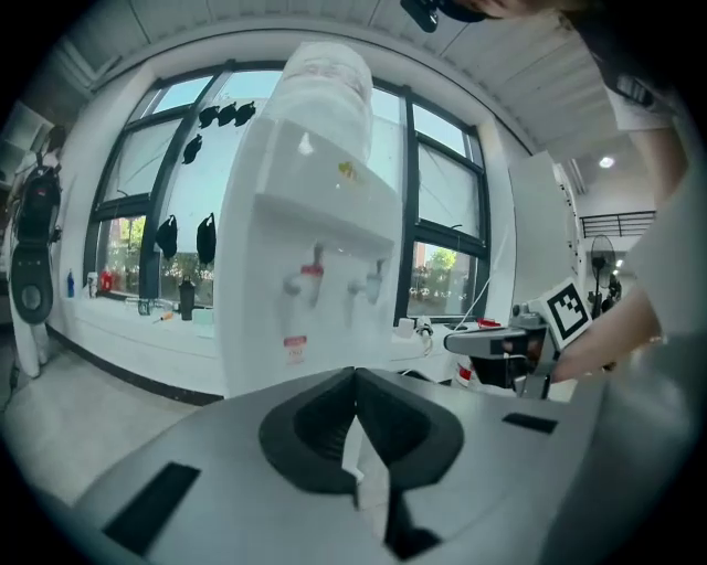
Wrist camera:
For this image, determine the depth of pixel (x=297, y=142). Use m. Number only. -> 0.14
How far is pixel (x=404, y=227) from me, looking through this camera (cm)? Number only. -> 110
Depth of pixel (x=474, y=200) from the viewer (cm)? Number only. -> 131
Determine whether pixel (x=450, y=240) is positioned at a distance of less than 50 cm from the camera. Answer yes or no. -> No
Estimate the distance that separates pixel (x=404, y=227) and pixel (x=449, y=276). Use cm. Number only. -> 65
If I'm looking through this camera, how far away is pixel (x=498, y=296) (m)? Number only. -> 1.23
